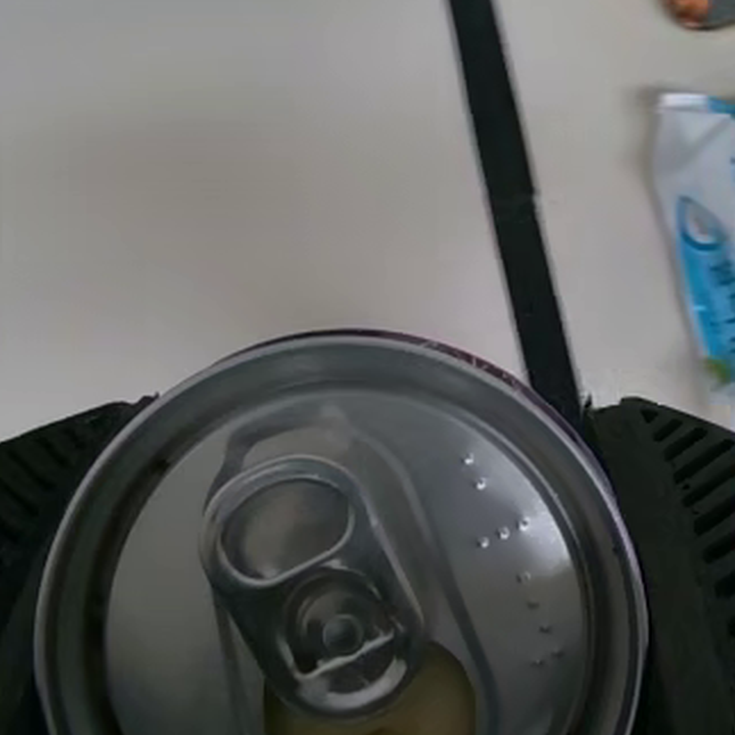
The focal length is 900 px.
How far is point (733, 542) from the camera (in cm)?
8.9
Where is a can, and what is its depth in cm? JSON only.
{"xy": [340, 631], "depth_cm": 7.8}
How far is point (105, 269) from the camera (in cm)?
33.1
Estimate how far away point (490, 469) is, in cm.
8.6
